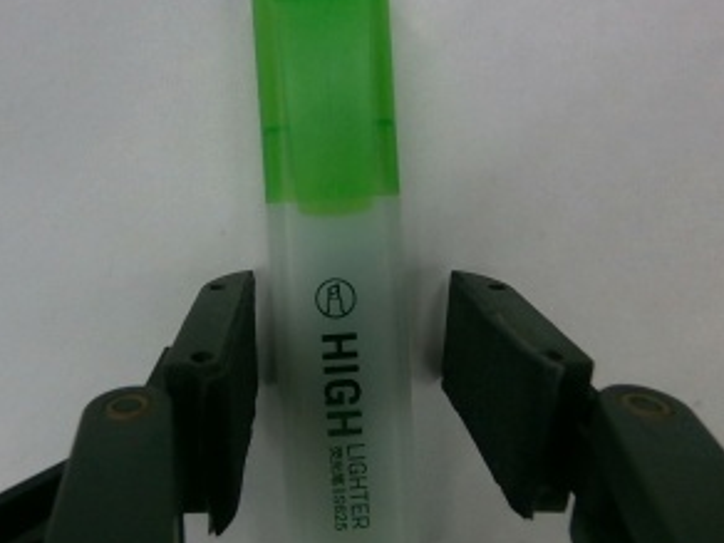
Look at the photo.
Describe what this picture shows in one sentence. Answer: A highlighter with a green cap lies on a plain pale surface between the two dark jaws of a gripper.
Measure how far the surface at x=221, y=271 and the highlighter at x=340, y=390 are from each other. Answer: Approximately 0.040 meters
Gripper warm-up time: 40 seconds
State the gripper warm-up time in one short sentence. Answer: The gripper warm-up time is 40 seconds.
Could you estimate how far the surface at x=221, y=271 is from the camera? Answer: Approximately 0.111 meters
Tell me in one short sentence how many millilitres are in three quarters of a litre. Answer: Three quarters of a litre is 750 millilitres.
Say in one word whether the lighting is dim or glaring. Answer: Dim
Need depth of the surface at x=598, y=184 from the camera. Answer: Approximately 0.118 meters
